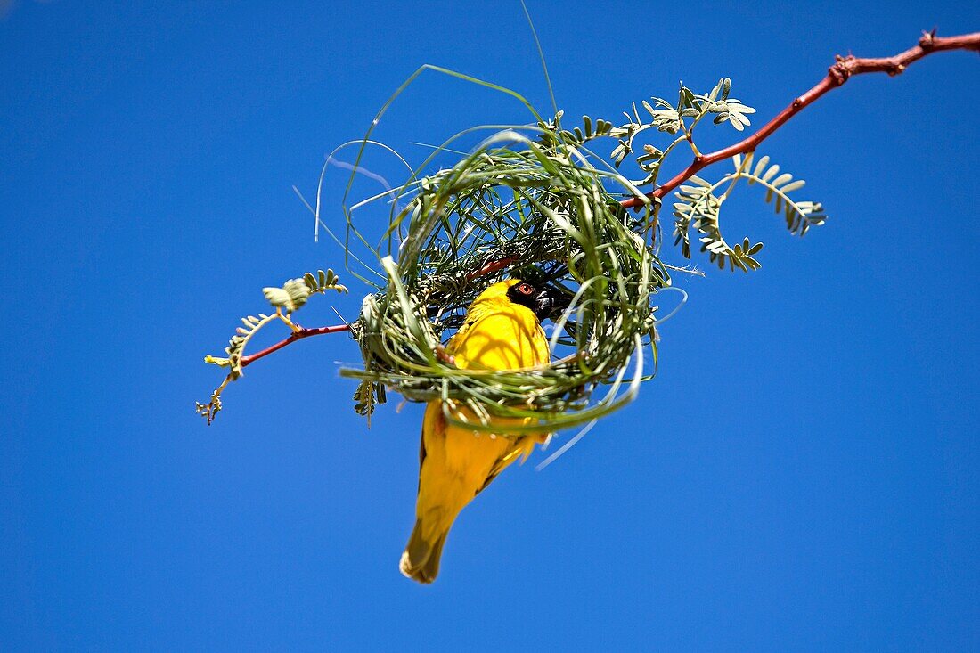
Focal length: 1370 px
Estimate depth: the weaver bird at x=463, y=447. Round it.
About 22 in
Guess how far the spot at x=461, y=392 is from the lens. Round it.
About 21 in
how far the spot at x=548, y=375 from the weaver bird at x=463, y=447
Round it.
About 2 in
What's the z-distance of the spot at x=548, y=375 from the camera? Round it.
About 22 in
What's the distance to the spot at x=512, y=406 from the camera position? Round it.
About 22 in
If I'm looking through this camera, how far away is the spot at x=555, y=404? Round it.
About 22 in
